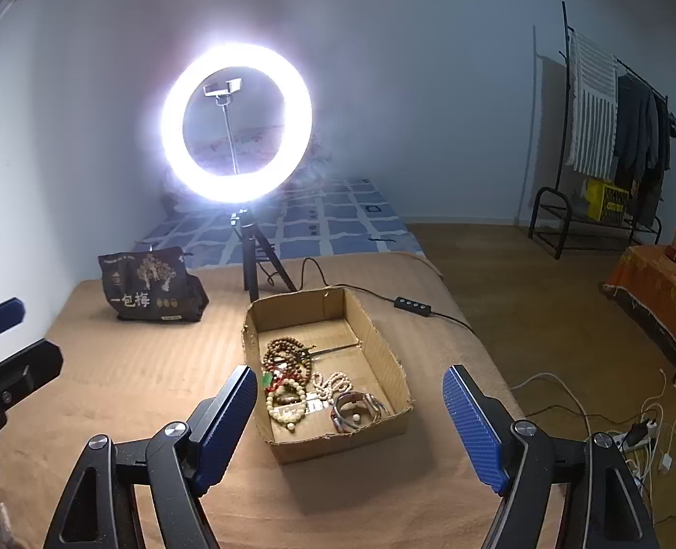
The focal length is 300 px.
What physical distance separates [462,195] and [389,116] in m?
0.70

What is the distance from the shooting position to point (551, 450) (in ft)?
0.18

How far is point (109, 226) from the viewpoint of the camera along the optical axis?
30.76 inches

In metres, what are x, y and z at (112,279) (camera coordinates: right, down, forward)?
(-0.472, 0.002, 0.485)

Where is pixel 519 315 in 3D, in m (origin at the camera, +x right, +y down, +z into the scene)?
(0.715, 0.155, 1.005)

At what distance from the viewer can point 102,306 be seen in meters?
0.56

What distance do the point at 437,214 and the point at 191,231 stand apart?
1480mm

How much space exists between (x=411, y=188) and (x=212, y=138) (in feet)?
4.98

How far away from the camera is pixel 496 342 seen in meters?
0.89

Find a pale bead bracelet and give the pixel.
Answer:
(287, 413)

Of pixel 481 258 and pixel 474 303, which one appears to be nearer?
pixel 474 303

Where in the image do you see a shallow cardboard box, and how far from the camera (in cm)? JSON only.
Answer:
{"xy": [380, 341], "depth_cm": 37.9}

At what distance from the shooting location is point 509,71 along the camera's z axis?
52.24 inches

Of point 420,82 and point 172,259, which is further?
point 420,82

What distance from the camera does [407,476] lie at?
0.862 feet

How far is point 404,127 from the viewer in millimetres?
1553

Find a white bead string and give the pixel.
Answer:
(332, 384)

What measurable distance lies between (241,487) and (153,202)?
1208 mm

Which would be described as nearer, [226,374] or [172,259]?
[226,374]

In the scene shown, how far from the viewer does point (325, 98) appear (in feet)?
4.76
